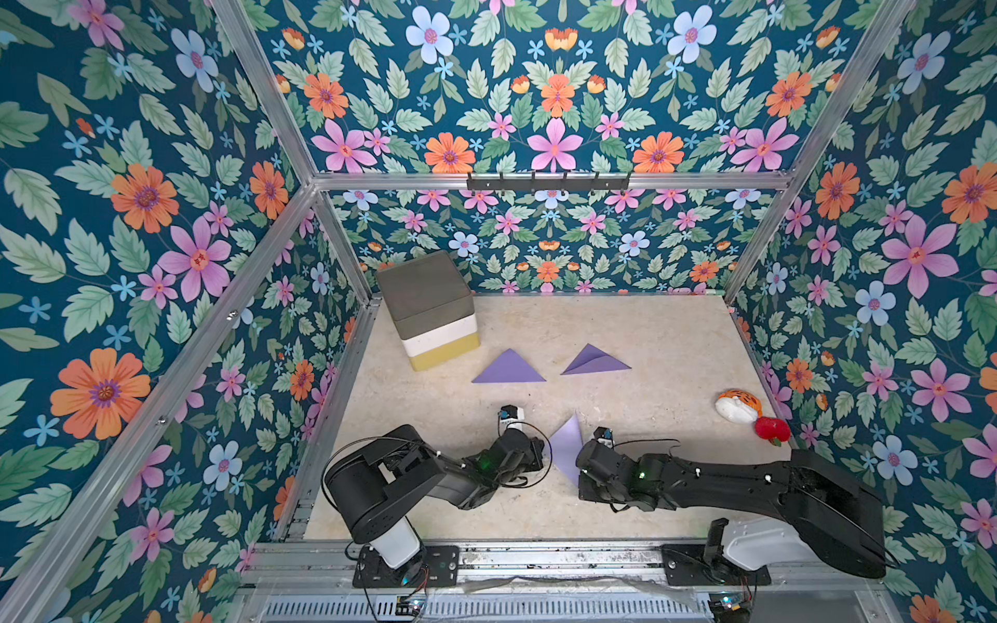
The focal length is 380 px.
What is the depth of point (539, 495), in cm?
84.3
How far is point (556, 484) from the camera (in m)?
0.858
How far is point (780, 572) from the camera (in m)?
0.746
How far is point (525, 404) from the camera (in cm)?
98.4
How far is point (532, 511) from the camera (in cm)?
82.6
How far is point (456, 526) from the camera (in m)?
0.820
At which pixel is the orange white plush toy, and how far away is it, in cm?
(736, 405), 90.8 cm
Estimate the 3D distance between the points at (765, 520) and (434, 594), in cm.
59.6
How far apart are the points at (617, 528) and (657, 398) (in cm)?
34.3
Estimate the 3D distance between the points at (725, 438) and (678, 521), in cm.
24.1
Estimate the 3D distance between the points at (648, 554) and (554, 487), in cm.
22.8
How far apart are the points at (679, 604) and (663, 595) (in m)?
0.035
